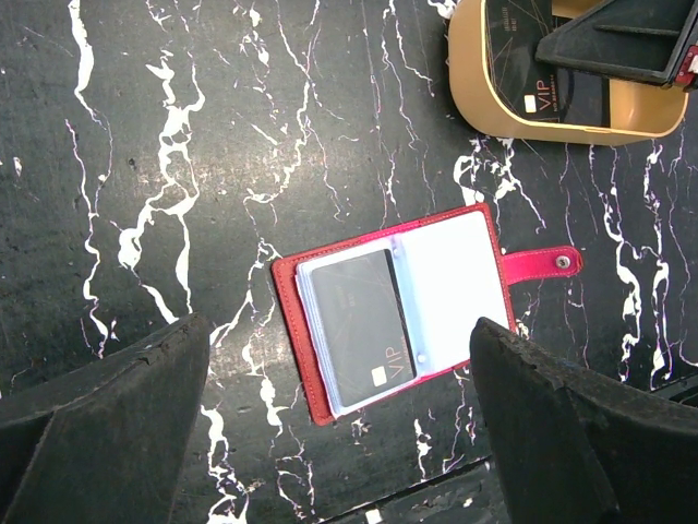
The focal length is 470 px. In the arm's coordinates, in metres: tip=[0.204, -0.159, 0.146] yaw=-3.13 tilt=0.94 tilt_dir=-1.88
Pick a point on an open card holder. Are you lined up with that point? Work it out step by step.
Open card holder: pixel (288, 311)
Where the gripper would land if it went straight down: (250, 295)
Error right in the picture: about 0.020 m
Error up in the picture: about -0.009 m
Picture right, in the arm's axes = (cos(yaw), sin(yaw)) = (cos(-3.13), sin(-3.13)) = (-1.000, -0.012)
Picture up, in the arm's axes = (-sin(yaw), cos(yaw)) = (0.012, -1.000)
Move = error right * picture right + error up * picture up = 0.020 * (-1.000, -0.012) + (-0.009) * (0.012, -1.000) = (-0.020, 0.009) m
Goal = tip + move = (0.204, -0.159) + (-0.020, 0.009) = (0.184, -0.150) m
Length of the move = sqrt((-0.020)^2 + 0.009^2) = 0.022 m
Lined up (within 0.02 m)? 0.022 >= 0.02, so no
